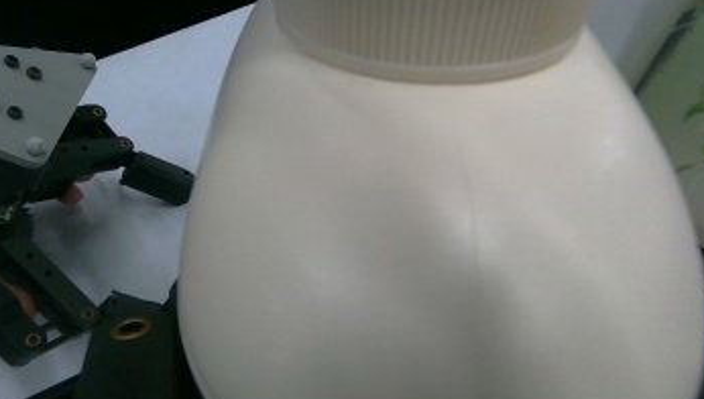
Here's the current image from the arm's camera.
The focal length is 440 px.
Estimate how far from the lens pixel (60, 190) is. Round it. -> Somewhere near 24 cm.
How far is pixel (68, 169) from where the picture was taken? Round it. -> Looks like 22 cm.
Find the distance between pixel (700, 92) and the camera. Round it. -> 16 cm.
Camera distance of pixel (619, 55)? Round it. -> Close to 18 cm.
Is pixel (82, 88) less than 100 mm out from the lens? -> No.
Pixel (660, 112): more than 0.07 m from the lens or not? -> Yes.
